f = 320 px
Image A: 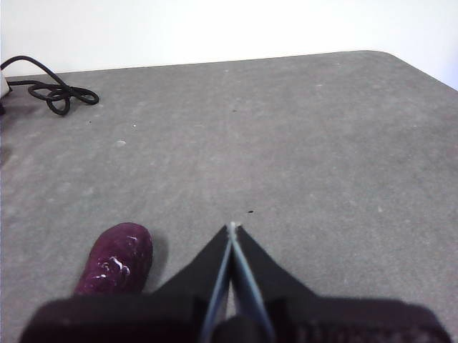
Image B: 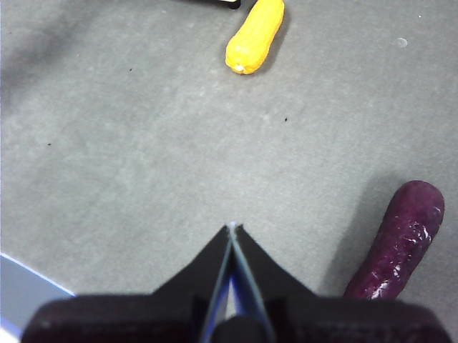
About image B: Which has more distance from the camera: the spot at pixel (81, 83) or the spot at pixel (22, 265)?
The spot at pixel (81, 83).
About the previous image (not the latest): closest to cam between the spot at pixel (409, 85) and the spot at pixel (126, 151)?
The spot at pixel (126, 151).
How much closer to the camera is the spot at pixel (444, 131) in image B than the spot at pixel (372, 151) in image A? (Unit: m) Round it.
0.06 m.
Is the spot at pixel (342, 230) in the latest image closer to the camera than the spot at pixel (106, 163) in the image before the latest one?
Yep.
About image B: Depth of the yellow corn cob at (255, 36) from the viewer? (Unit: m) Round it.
0.37 m.
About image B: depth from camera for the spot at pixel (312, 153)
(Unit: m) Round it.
0.34 m.
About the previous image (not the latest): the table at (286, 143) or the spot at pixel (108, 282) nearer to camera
The spot at pixel (108, 282).
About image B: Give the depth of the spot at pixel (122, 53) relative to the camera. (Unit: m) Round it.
0.43 m.
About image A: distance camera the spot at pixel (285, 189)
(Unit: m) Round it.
0.34 m.
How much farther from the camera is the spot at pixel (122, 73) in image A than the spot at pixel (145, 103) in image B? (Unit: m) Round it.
0.31 m.
